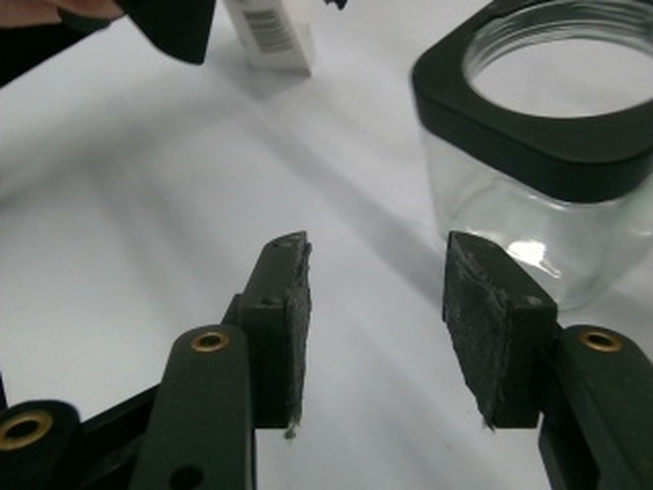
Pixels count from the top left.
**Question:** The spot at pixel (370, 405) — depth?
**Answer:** approximately 16 cm

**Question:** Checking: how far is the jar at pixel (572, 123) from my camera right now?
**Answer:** approximately 10 cm

